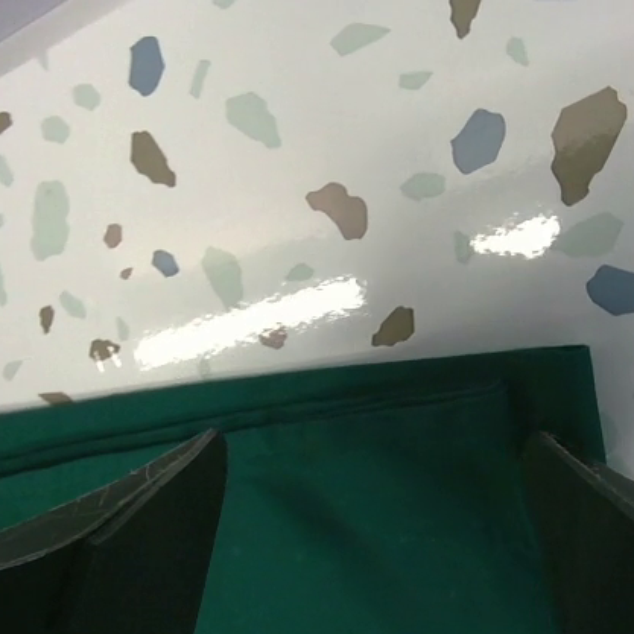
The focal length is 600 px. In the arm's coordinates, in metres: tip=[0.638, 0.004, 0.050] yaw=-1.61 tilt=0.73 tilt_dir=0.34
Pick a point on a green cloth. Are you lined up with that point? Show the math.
Green cloth: pixel (376, 596)
Spot straight below the gripper: (395, 426)
Gap right in the image: about -0.010 m
Gap up in the image: about -0.060 m
Image right, in the arm's axes = (cos(yaw), sin(yaw)) = (cos(-1.61), sin(-1.61)) = (-0.039, -0.999)
Image up, in the arm's axes = (-sin(yaw), cos(yaw)) = (0.999, -0.039)
Move = gap right * image right + gap up * image up = -0.010 * (-0.039, -0.999) + (-0.060) * (0.999, -0.039) = (-0.060, 0.012) m
Target = tip + move = (0.638, 0.004) + (-0.060, 0.012) = (0.578, 0.016) m
Length of the move = sqrt((-0.060)^2 + 0.012^2) = 0.061 m
Lined up (within 0.02 m)? 0.061 >= 0.02, so no
